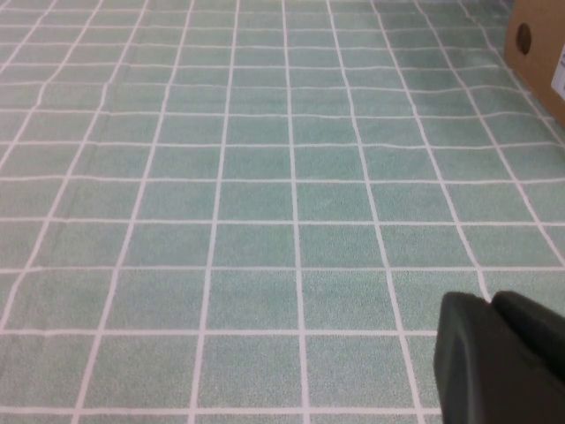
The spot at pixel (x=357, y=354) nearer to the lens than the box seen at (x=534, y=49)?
yes
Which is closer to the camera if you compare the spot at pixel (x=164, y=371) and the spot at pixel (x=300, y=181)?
the spot at pixel (x=164, y=371)
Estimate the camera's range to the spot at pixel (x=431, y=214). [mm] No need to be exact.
318 mm
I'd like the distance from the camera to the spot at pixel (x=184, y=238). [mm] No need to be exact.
300 mm
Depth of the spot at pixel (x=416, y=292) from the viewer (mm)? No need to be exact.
272 mm
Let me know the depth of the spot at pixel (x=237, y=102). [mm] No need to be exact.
411 mm
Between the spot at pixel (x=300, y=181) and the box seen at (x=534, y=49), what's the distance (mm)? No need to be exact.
228 mm
